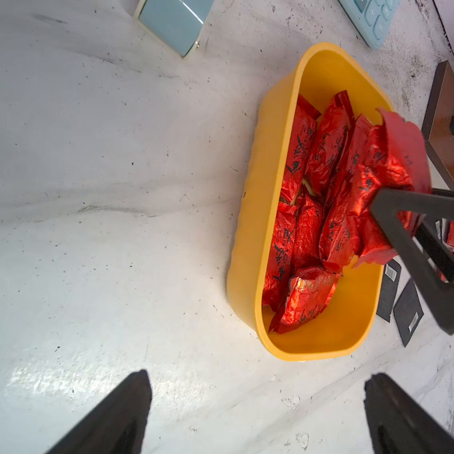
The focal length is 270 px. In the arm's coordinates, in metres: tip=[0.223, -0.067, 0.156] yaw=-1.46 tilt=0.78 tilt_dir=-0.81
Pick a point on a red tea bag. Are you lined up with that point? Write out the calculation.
Red tea bag: pixel (282, 243)
Spot straight below the gripper: (148, 302)
Gap right in the image ≈ 0.116 m
Gap up in the image ≈ 0.038 m
Image right, in the arm's axes = (cos(yaw), sin(yaw)) = (cos(-1.46), sin(-1.46)) = (0.111, -0.994)
Image up, in the arm's axes = (-sin(yaw), cos(yaw)) = (0.994, 0.111)
Move = gap right · image right + gap up · image up = 0.116 · (0.111, -0.994) + 0.038 · (0.994, 0.111) = (0.051, -0.111) m
Target = tip + move = (0.223, -0.067) + (0.051, -0.111) = (0.274, -0.178) m
Length of the move = √(0.051² + (-0.111)²) = 0.122 m
Lined up (within 0.02 m)? 0.122 ≥ 0.02, so no
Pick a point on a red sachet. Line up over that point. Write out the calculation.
Red sachet: pixel (312, 283)
Spot straight below the gripper: (148, 302)
Gap right in the image ≈ 0.129 m
Gap up in the image ≈ 0.005 m
Image right, in the arm's axes = (cos(yaw), sin(yaw)) = (cos(-1.46), sin(-1.46)) = (0.111, -0.994)
Image up, in the arm's axes = (-sin(yaw), cos(yaw)) = (0.994, 0.111)
Move = gap right · image right + gap up · image up = 0.129 · (0.111, -0.994) + 0.005 · (0.994, 0.111) = (0.019, -0.128) m
Target = tip + move = (0.223, -0.067) + (0.019, -0.128) = (0.242, -0.195) m
Length of the move = √(0.019² + (-0.128)²) = 0.129 m
Lined up before moving (within 0.02 m)? 0.129 ≥ 0.02, so no
